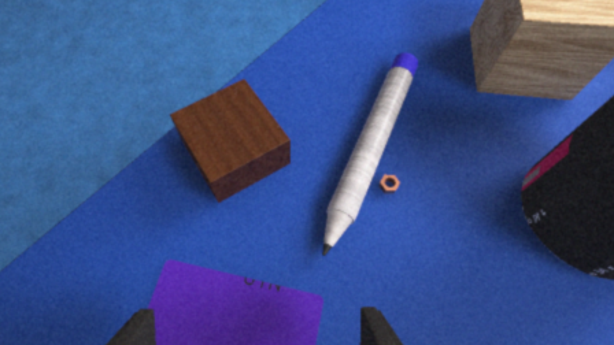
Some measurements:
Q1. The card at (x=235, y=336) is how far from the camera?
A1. 7.5 inches

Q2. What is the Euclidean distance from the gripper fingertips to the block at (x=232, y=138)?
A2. 4.1 inches

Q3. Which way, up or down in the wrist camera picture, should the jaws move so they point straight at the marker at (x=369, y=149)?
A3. up

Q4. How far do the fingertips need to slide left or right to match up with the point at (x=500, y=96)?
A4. right 6.0 inches

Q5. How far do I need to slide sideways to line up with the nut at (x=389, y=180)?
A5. right 2.8 inches

